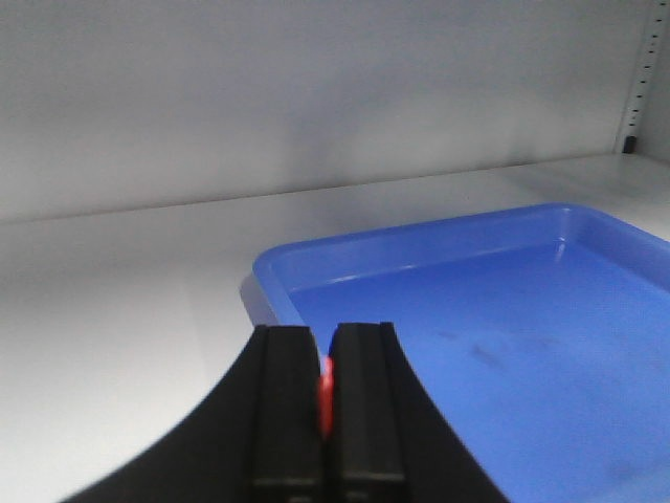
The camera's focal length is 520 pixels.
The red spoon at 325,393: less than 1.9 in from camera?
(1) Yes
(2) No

(2) No

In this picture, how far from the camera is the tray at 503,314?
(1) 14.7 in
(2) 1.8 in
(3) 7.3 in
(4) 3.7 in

(1) 14.7 in

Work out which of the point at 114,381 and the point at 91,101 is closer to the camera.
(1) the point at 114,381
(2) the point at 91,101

(1) the point at 114,381

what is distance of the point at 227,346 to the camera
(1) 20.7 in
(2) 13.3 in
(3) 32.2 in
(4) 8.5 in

(2) 13.3 in

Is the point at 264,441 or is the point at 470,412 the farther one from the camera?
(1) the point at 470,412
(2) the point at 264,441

(1) the point at 470,412

